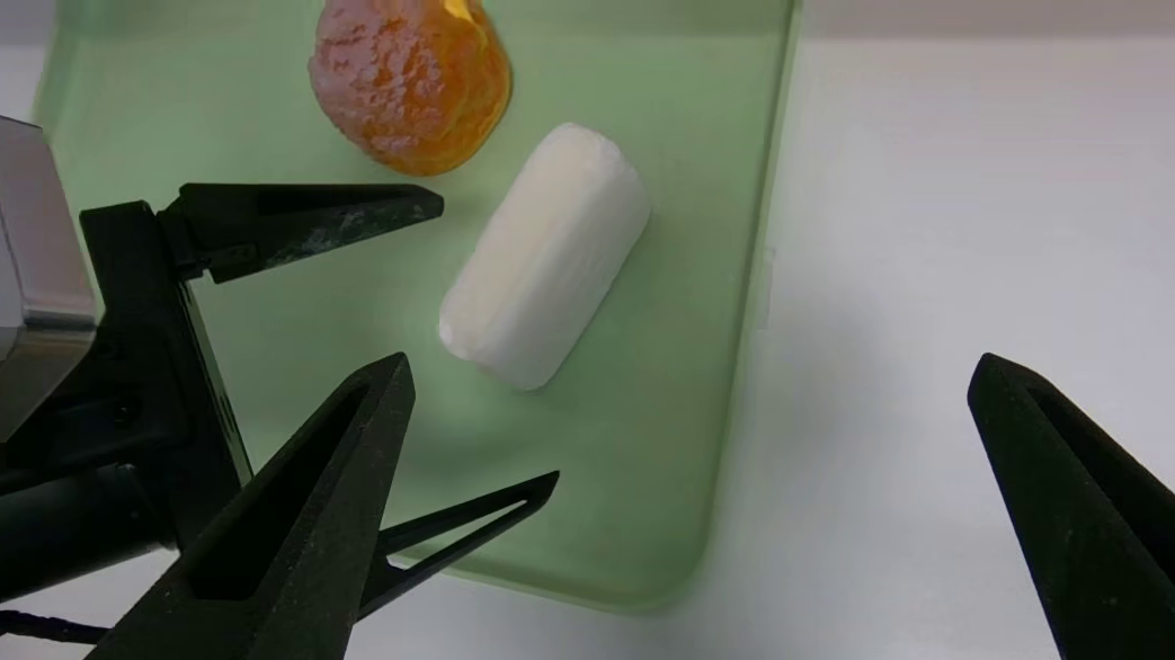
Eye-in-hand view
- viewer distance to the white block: 23.1 centimetres
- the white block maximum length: 8.3 centimetres
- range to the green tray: 36.3 centimetres
